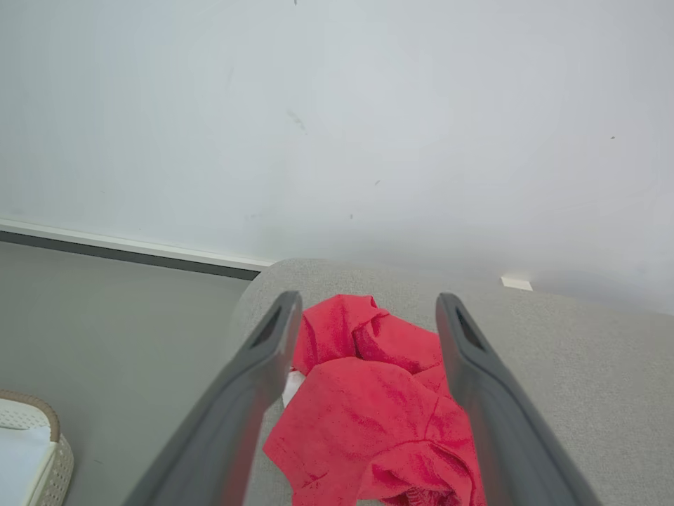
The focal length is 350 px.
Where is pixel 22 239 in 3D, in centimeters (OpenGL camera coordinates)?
(-74.7, 3.0, -86.7)

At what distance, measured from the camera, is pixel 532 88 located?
452 mm

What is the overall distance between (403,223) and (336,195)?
13.3 centimetres

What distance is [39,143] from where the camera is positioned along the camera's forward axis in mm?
664

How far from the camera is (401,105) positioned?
0.49 metres

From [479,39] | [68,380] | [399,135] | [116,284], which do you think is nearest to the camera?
[479,39]

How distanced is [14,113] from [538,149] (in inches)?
34.55

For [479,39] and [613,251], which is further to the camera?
[613,251]

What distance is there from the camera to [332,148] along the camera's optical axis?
54.5 centimetres

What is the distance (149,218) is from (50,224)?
0.31m

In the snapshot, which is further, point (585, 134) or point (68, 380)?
point (68, 380)

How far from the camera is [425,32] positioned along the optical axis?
1.423 feet

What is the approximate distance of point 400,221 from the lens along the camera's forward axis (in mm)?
630

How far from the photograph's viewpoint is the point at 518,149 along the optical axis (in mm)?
509

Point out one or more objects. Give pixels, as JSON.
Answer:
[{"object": "seat", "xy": [628, 380]}, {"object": "clothing", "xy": [375, 414]}]

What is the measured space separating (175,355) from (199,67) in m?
0.47

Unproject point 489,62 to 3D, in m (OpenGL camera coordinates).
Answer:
(0.197, 0.249, -0.441)

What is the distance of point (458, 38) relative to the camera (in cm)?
43.1
